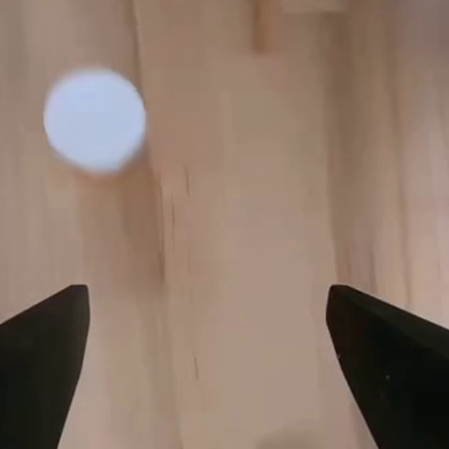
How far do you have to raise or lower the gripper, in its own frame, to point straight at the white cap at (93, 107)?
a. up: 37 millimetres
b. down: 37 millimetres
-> a
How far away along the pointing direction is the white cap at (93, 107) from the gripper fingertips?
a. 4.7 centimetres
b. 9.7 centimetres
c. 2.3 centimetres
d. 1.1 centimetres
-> b
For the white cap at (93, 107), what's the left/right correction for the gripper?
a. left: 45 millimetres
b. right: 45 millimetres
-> a
